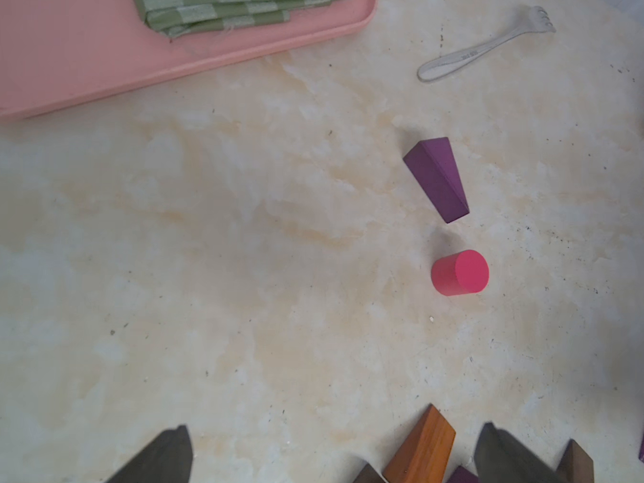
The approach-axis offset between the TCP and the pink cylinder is 138 mm.
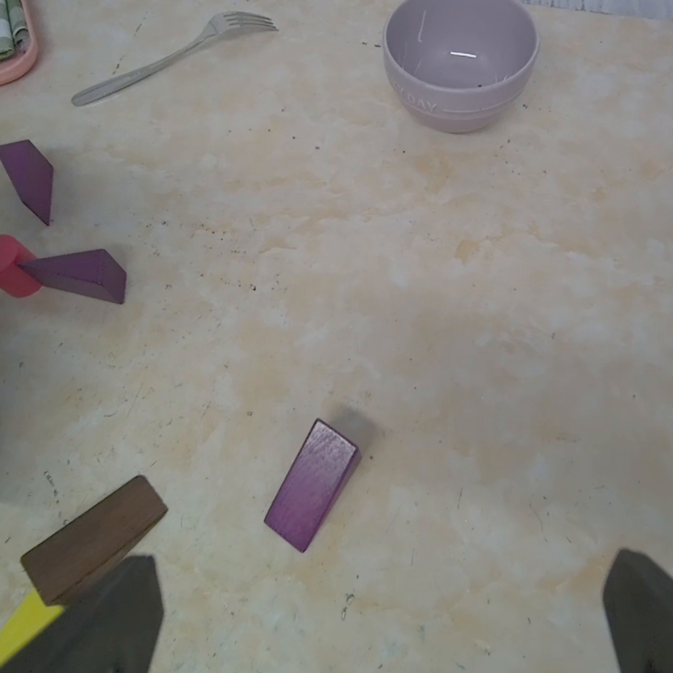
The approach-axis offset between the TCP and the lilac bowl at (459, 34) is 363 mm.
